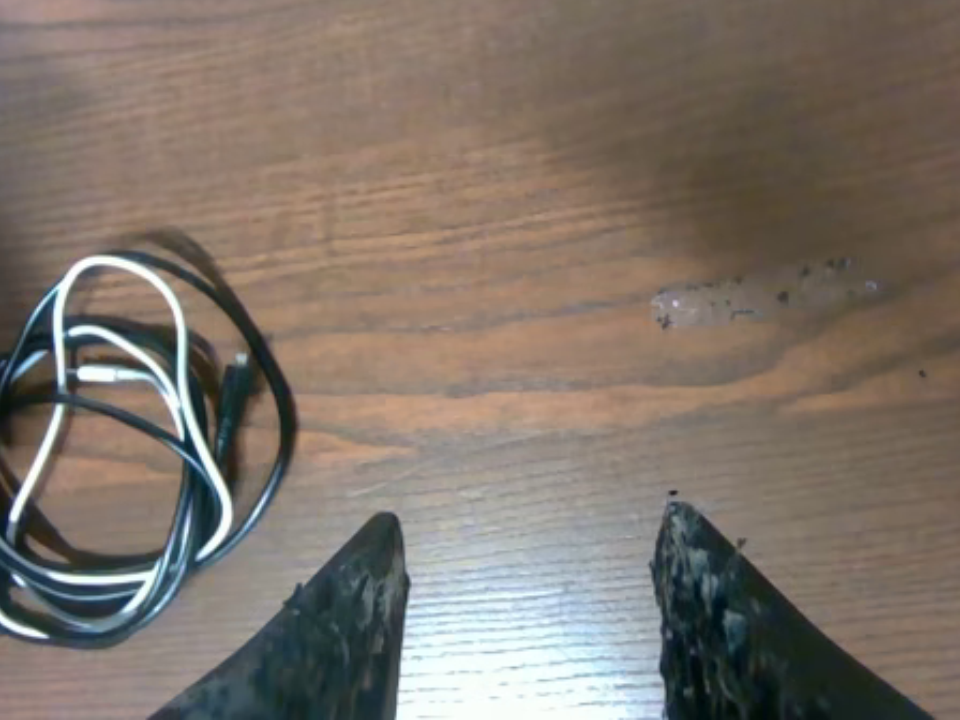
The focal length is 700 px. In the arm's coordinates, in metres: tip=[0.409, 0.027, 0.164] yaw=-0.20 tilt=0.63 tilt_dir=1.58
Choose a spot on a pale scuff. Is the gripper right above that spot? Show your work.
Pale scuff: pixel (757, 292)
Spot straight below the gripper: (586, 506)
Error right in the image ≈ 0.066 m
Error up in the image ≈ 0.079 m
Image right, in the arm's axes = (cos(yaw), sin(yaw)) = (cos(-0.20), sin(-0.20)) = (0.980, -0.199)
Image up, in the arm's axes = (-sin(yaw), cos(yaw)) = (0.199, 0.980)
Move = error right × image right + error up × image up = 0.066 × (0.980, -0.199) + 0.079 × (0.199, 0.980) = (0.080, 0.064) m
New position = tip + move = (0.409, 0.027) + (0.080, 0.064) = (0.489, 0.091) m
Distance to move = √(0.080² + 0.064²) = 0.102 m
Lined up (within 0.02 m)? 0.102 ≥ 0.02, so no
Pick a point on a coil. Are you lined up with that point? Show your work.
Coil: pixel (106, 451)
Spot straight below the gripper: (586, 506)
Error right in the image ≈ -0.202 m
Error up in the image ≈ 0.019 m
Image right, in the arm's axes = (cos(yaw), sin(yaw)) = (cos(-0.20), sin(-0.20)) = (0.980, -0.199)
Image up, in the arm's axes = (-sin(yaw), cos(yaw)) = (0.199, 0.980)
Move = error right × image right + error up × image up = -0.202 × (0.980, -0.199) + 0.019 × (0.199, 0.980) = (-0.194, 0.059) m
New position = tip + move = (0.409, 0.027) + (-0.194, 0.059) = (0.215, 0.086) m
Distance to move = √((-0.194)² + 0.059²) = 0.203 m
Lined up (within 0.02 m)? 0.203 ≥ 0.02, so no
